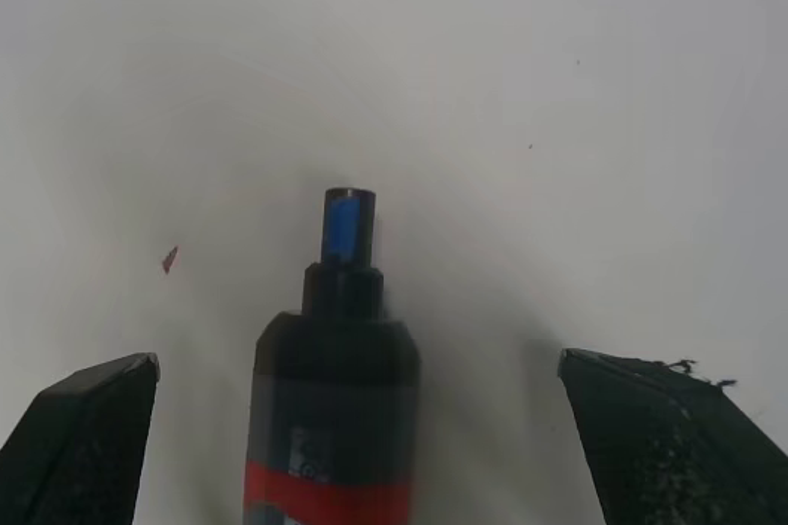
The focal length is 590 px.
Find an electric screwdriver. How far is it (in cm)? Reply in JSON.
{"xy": [329, 457], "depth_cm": 10.8}
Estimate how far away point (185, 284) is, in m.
0.144
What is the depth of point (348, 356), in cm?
10.8
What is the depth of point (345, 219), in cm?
11.2
